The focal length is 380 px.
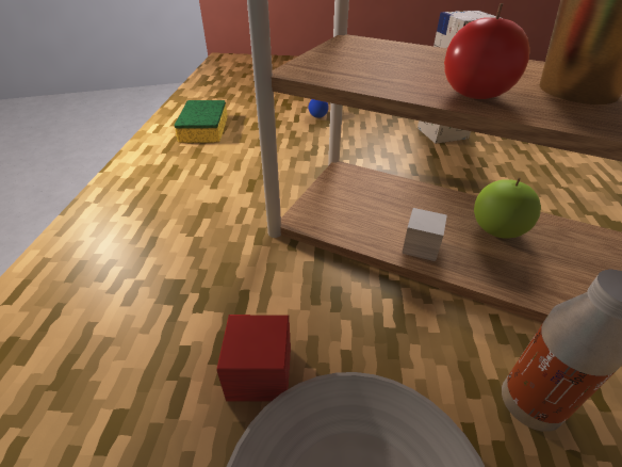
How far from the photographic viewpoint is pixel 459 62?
294 millimetres

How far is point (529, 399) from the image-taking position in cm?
28.6

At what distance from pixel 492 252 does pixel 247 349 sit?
308mm

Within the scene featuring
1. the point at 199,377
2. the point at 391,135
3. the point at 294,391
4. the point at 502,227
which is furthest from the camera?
the point at 391,135

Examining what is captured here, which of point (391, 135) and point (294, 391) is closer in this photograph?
point (294, 391)

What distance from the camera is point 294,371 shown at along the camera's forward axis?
1.110ft

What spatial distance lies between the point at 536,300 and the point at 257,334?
288mm

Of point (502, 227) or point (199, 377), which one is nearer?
point (199, 377)

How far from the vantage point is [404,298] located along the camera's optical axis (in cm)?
40.4

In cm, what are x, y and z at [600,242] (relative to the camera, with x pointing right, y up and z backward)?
(35.4, -1.1, -45.4)

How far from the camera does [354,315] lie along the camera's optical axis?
38.6cm

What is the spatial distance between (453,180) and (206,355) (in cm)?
44.0

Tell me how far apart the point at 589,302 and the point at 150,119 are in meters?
0.751

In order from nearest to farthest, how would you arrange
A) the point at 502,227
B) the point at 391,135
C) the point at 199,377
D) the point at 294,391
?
1. the point at 294,391
2. the point at 199,377
3. the point at 502,227
4. the point at 391,135

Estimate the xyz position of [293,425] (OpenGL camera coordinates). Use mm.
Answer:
(-14, -148, -290)

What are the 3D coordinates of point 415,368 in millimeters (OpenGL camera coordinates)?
(95, -123, -341)

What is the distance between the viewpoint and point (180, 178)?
22.94 inches

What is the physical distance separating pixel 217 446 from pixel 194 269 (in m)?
0.200

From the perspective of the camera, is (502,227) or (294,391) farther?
(502,227)

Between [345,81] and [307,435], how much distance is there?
0.304m

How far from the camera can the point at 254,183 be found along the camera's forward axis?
57.3cm

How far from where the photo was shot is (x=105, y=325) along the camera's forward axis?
0.376 metres

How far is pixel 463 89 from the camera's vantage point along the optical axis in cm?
30.5
